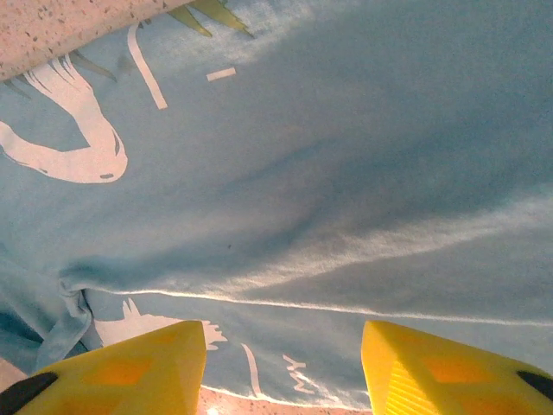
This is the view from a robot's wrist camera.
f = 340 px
Please report how much more distance separates the camera from the spot at pixel (59,138) than from the spot at pixel (206,163). (Unit: cm) Round it. -> Roughly 3 centimeters.
does the spot at pixel (41,378) sit further than 20 centimeters away from the lens -> No.
Tell me which of the spot at pixel (197,177) and the spot at pixel (287,34) is more distant from the lens. -> The spot at pixel (197,177).
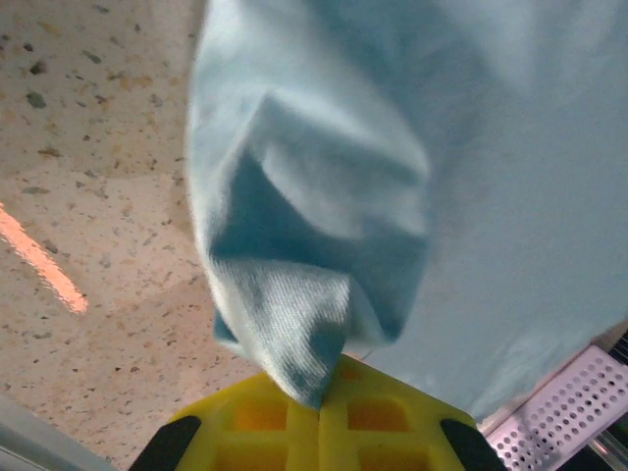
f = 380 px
does the spot at pixel (148,389) sit further than 7 centimeters away from the lens -> Yes.
Tell me which of the spot at pixel (477,202) and the spot at pixel (287,127) is more distant from the lens. -> The spot at pixel (477,202).
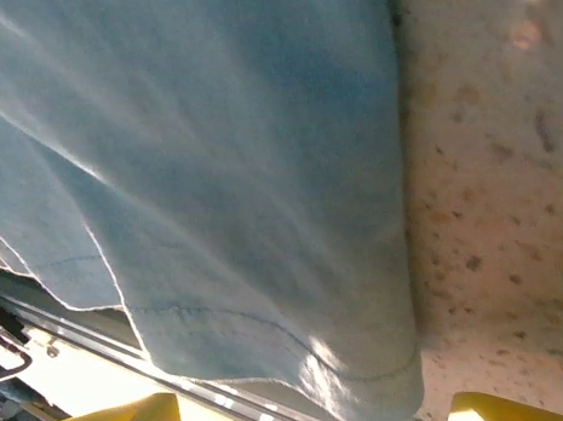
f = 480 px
does the spot at pixel (52,184) sit further than 5.6 centimeters away from the lens -> Yes.
Tell me which of the spot at pixel (218,257) and the spot at pixel (126,42) is more distant from the lens. -> The spot at pixel (218,257).
